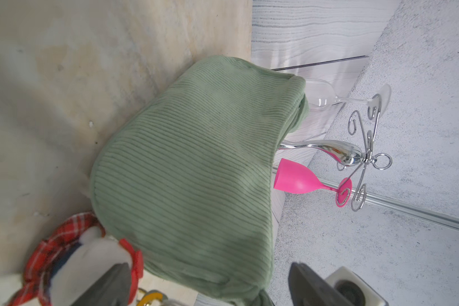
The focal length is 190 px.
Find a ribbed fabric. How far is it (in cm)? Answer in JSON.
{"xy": [181, 176], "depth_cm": 13.5}
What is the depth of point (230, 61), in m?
0.225
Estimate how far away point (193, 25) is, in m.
0.221
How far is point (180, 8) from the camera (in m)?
0.191
